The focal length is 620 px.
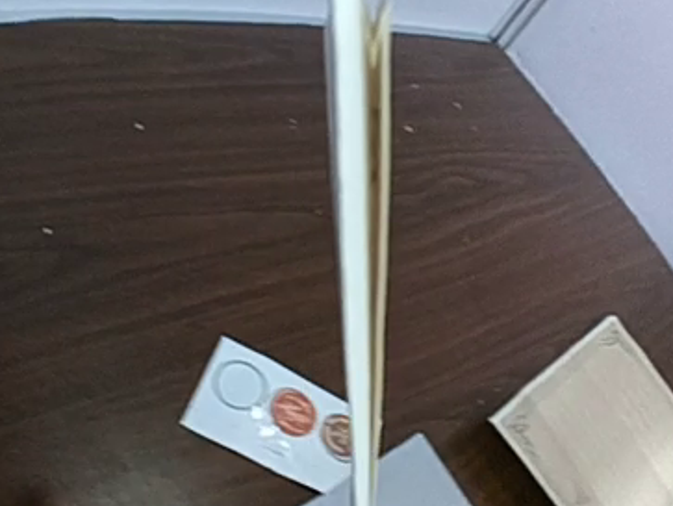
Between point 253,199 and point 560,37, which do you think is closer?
point 253,199

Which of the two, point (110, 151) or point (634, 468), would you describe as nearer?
point (110, 151)

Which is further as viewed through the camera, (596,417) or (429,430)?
(596,417)

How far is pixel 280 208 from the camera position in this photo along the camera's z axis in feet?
1.540

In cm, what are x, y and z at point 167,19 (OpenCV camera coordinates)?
(-15.9, -21.8, 54.4)

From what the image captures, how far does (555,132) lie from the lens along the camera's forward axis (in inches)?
30.95

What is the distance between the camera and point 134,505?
0.972 ft

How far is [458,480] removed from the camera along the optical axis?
0.399 metres

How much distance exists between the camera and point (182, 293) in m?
0.386

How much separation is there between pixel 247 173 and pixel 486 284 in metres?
0.226

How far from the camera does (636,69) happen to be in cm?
77.9

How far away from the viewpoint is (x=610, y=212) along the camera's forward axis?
28.90 inches

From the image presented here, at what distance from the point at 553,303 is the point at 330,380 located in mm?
269

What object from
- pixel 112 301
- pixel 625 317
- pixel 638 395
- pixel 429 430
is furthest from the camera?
pixel 625 317

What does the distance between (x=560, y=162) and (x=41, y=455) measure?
2.192 ft

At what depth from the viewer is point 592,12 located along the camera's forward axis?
81.1 centimetres

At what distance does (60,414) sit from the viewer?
30.5cm

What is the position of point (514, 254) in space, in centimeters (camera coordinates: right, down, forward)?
(17.0, 0.2, 58.1)

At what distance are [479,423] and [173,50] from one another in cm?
40.1

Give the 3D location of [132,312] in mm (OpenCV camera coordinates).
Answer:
(-123, 36, 362)

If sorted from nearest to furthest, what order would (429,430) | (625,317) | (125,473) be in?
(125,473) → (429,430) → (625,317)

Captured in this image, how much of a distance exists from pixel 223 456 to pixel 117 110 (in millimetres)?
270

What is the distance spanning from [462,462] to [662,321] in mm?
381
